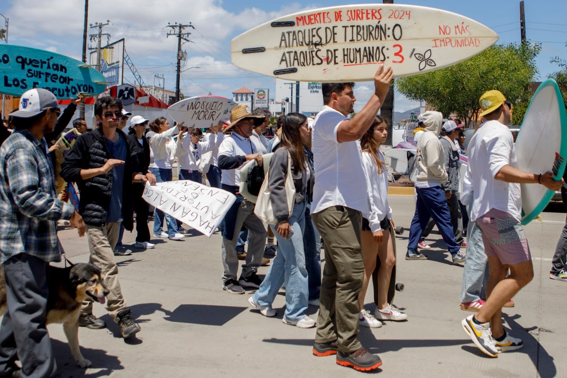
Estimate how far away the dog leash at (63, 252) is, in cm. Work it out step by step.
Opposite edges: (58, 237), (66, 268)
True span ~ 20.6 cm
Span in the image = sqrt((66 - 58)**2 + (268 - 237)**2) = 32 px
Focal length ~ 520 px
Distance = focal length * true span / span in the image = 520 * 20.6 / 32 = 334.8 cm
